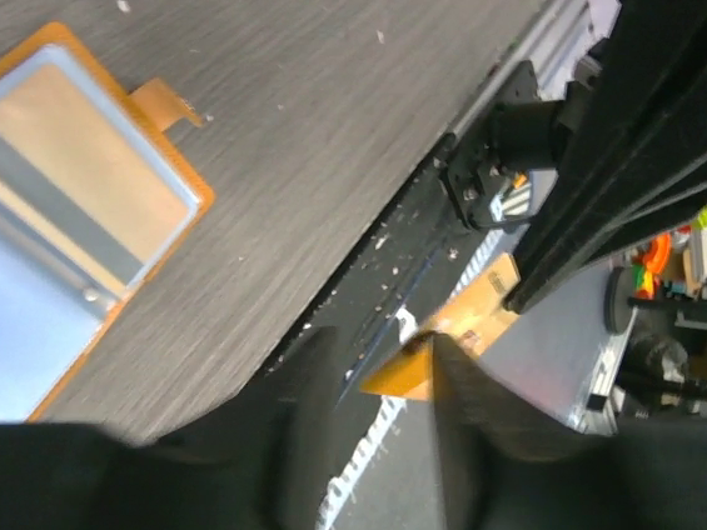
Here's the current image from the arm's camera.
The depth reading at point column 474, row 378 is 9.9 centimetres.
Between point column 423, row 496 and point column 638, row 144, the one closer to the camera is point column 638, row 144.
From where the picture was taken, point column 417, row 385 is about 15.2 centimetres away.
